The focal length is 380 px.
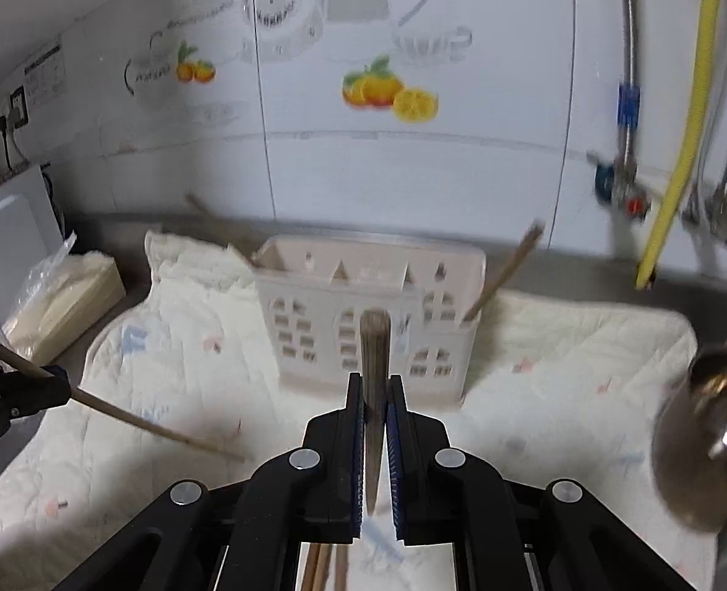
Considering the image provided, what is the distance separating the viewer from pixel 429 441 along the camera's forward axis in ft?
0.29

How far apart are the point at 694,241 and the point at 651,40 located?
23.3 centimetres

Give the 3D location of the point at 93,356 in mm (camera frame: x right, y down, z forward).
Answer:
(-348, 80, 397)

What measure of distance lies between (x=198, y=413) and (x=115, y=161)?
43.0cm

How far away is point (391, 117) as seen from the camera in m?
0.36

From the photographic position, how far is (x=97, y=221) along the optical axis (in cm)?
55.0

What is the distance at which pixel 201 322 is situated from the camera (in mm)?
473

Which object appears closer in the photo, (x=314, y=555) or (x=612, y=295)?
(x=314, y=555)

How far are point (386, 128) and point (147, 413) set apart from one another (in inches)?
15.68

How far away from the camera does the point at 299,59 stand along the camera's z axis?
0.35 meters

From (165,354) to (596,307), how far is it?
51.6 cm

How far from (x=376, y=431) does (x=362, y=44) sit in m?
0.36

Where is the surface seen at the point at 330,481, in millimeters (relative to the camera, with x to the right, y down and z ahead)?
(-7, 40, 75)

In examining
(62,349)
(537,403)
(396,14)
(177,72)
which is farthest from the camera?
(62,349)

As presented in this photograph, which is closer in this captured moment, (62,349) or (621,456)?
(621,456)

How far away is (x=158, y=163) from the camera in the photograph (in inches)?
18.66

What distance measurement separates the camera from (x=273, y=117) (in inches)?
15.48

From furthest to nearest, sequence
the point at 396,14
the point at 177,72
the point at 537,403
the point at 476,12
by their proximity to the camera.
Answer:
the point at 177,72 → the point at 537,403 → the point at 396,14 → the point at 476,12

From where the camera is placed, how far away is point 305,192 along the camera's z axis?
44.0 centimetres

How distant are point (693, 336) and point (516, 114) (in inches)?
13.64

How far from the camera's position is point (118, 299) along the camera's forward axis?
1.784 ft

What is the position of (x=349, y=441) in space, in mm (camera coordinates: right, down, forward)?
(-3, 35, 87)

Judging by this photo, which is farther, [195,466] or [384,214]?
[384,214]
